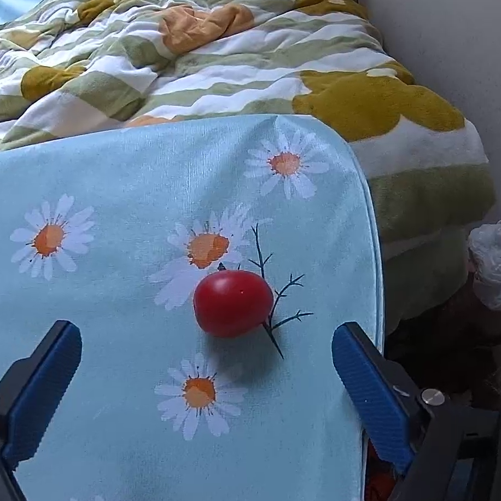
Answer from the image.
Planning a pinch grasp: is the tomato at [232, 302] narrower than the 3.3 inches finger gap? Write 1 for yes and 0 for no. 1
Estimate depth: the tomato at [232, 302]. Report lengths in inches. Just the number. 5
